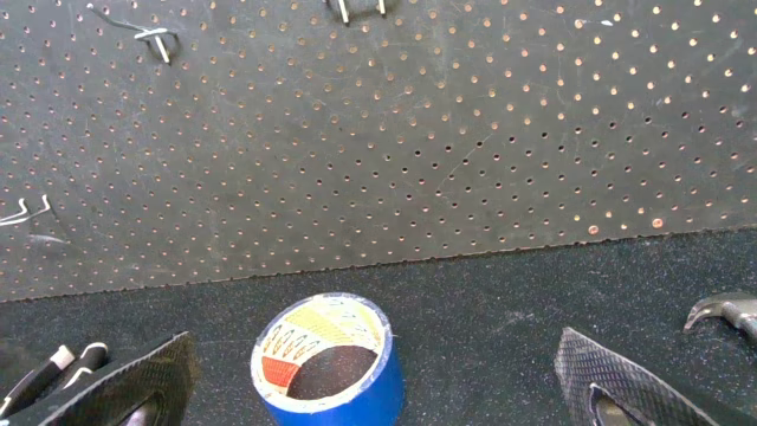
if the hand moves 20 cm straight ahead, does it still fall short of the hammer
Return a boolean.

false

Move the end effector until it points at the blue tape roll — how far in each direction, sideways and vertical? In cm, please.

left: 0.7 cm / down: 11.8 cm

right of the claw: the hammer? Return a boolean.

true

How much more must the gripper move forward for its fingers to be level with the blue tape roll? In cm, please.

approx. 6.4 cm

